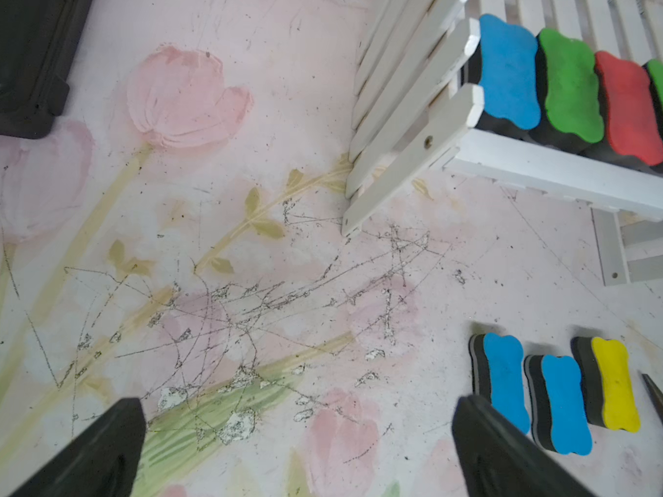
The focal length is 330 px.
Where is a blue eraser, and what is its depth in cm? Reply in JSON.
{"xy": [495, 352], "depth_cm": 27.6}
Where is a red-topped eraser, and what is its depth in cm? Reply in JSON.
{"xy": [632, 134], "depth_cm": 18.3}
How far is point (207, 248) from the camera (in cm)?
27.3
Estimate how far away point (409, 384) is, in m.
0.273
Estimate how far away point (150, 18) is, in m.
0.327
